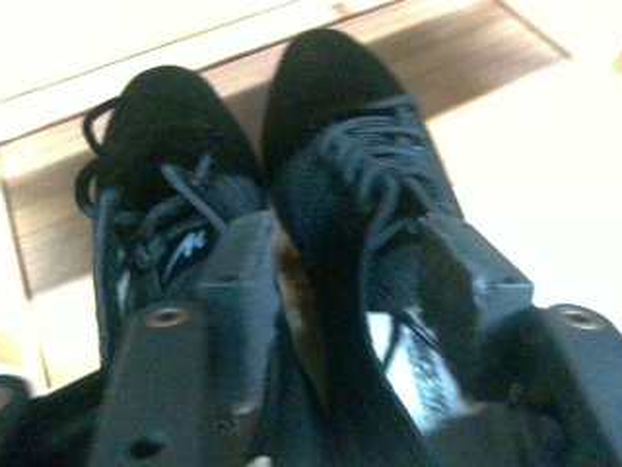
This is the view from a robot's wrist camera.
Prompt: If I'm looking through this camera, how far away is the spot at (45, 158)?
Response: Its depth is about 28.7 cm.

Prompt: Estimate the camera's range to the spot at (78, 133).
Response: 29.8 cm, roughly.

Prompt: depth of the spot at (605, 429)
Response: Somewhere near 4.9 cm.

